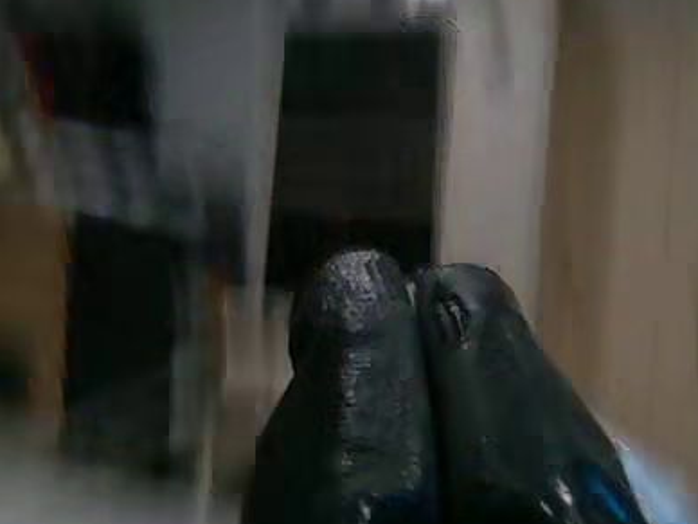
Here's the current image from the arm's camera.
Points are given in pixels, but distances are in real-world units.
Input: What's the length of the vector from the spot at pixel x=364, y=312 to the spot at pixel x=448, y=301?
Output: A string stretched from the spot at pixel x=364, y=312 to the spot at pixel x=448, y=301 would measure 0.010m.
Input: What's the depth to the spot at pixel x=364, y=312?
Output: Relative to the camera, the spot at pixel x=364, y=312 sits at a depth of 0.078m.
Input: From where this photo was taken, how far away is the spot at pixel x=429, y=280?
Output: The estimated depth of the spot at pixel x=429, y=280 from the camera is 0.087m.
Input: Could you estimate how far the spot at pixel x=560, y=400 is from the camera?
Output: Seen from the camera, the spot at pixel x=560, y=400 lies at a depth of 0.069m.
Input: What's the camera's distance to the spot at pixel x=276, y=427?
Output: From the lens, the spot at pixel x=276, y=427 is about 0.069m away.
Input: From the camera, how far is the spot at pixel x=448, y=301?
Output: The estimated depth of the spot at pixel x=448, y=301 from the camera is 0.080m.
Input: What depth would a depth sensor at the camera report for the spot at pixel x=376, y=316?
Output: Along the camera's viewing axis, the spot at pixel x=376, y=316 is 0.078m out.
